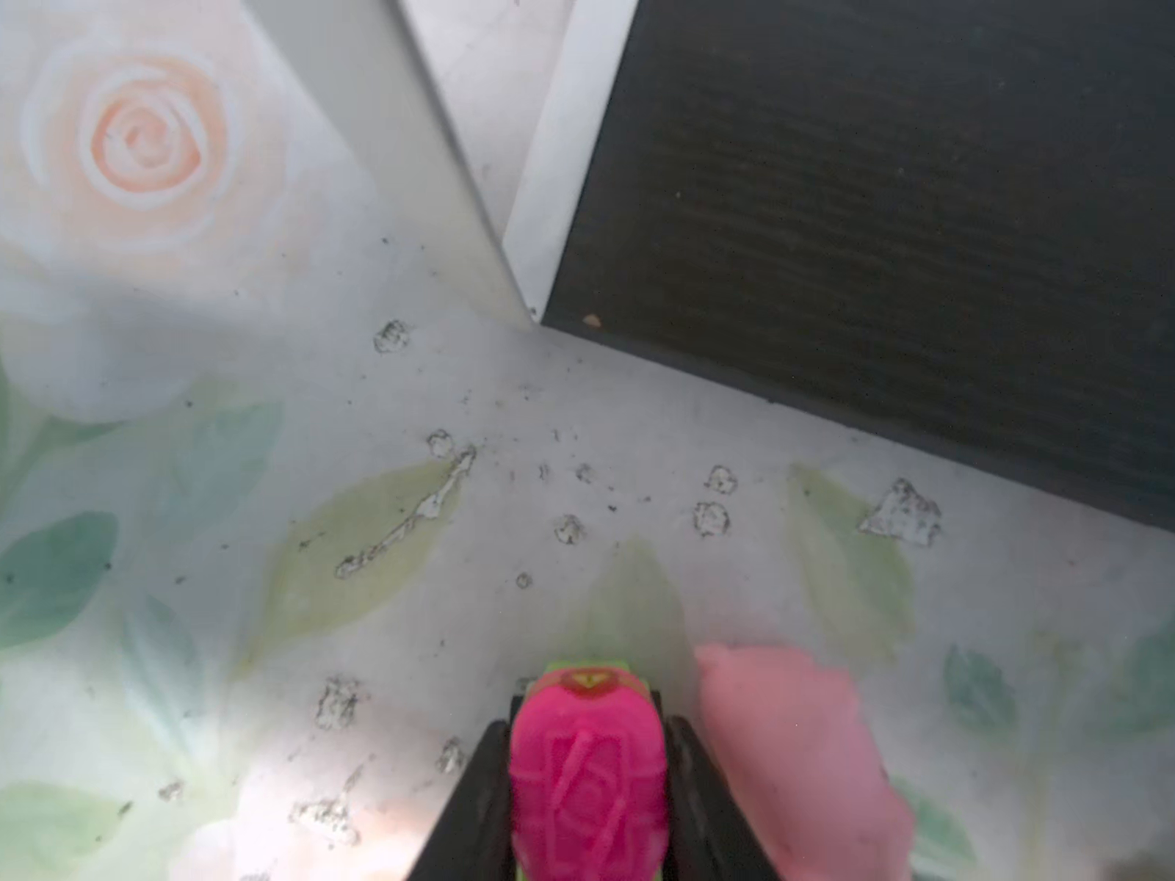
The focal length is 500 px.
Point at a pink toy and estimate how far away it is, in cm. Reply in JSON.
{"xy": [585, 738], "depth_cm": 7.6}
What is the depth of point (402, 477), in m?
0.112
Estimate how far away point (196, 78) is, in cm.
11.5
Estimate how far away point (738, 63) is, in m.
0.106
